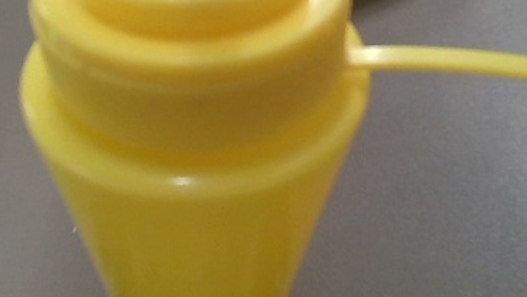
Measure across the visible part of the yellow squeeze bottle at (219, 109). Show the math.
Actual span ≈ 5.1 cm
Opposite edges: (36, 41), (343, 156)
Apparent span = √((343 − 36)² + (156 − 41)²) = 328 px
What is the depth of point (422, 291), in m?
0.179
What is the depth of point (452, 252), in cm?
18.3
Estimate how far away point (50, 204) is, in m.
0.262
